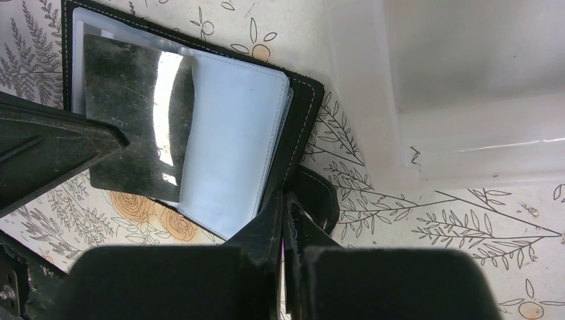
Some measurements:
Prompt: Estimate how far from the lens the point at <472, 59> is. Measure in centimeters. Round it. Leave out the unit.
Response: 11

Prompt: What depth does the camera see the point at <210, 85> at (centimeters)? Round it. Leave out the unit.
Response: 14

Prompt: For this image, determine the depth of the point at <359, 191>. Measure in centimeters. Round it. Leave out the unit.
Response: 14

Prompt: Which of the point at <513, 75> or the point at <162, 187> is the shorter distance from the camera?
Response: point at <513, 75>

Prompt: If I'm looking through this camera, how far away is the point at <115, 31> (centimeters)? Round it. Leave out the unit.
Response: 15

